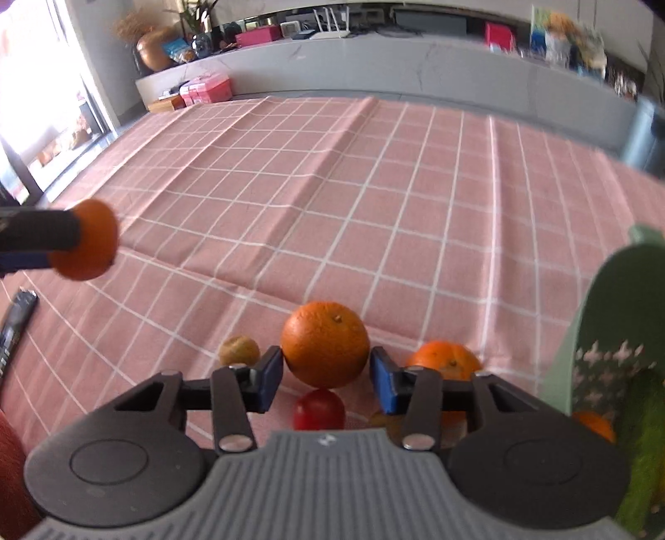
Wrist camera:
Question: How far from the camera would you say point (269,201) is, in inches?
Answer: 11

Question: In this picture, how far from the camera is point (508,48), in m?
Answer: 0.98

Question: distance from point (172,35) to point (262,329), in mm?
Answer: 2480

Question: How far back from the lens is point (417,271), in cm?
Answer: 21

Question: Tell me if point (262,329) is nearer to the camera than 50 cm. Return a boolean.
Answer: True

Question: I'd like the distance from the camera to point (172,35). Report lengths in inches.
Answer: 59

